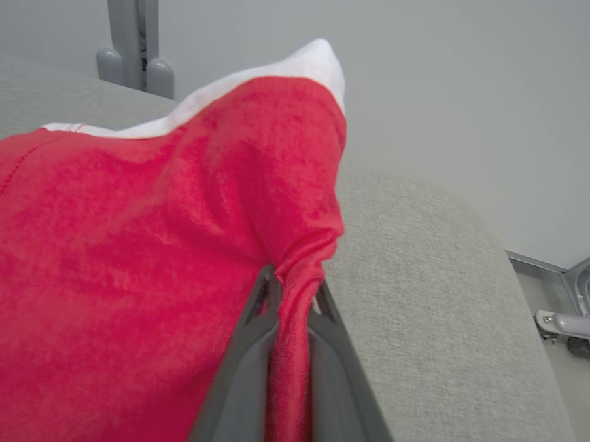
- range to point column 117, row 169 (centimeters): 14.6
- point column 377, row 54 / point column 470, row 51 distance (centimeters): 12.4
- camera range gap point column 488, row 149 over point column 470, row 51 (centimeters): 11.7
